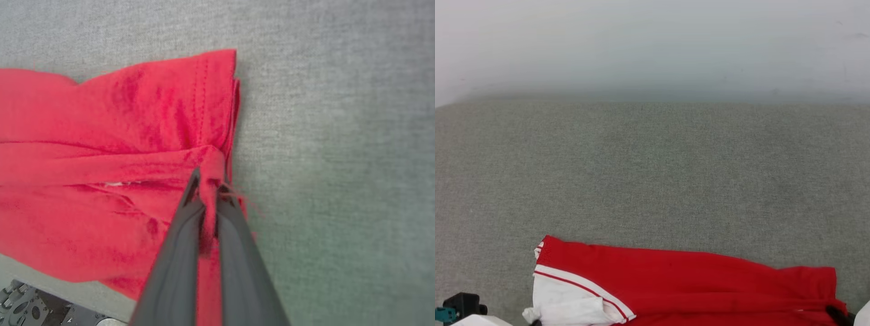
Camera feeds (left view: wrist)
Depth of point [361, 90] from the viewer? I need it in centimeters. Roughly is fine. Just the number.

9

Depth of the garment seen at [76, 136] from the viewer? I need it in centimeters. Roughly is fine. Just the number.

12

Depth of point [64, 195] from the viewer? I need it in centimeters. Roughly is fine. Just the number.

13

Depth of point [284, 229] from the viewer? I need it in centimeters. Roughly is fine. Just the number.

10

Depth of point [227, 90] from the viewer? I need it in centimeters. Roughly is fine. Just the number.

10

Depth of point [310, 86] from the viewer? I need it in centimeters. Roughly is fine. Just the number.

10

